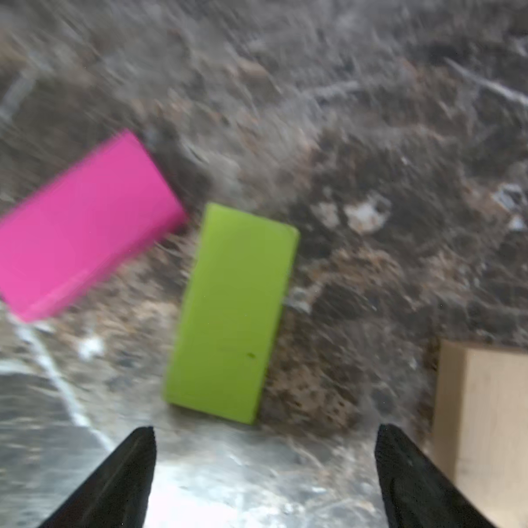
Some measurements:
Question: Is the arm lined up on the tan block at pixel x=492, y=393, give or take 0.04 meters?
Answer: No.

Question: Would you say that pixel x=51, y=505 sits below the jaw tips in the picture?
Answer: Yes.

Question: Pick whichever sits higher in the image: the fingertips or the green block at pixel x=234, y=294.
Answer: The green block at pixel x=234, y=294 is higher in the image.

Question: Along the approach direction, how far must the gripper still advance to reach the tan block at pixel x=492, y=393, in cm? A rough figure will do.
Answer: The tan block at pixel x=492, y=393: 1 centimeter.

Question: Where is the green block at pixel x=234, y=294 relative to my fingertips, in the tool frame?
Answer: Move the gripper 0.009 meters left, 0.040 meters up and 0.019 meters forward.

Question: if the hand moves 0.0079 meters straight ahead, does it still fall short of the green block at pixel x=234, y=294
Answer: Yes.

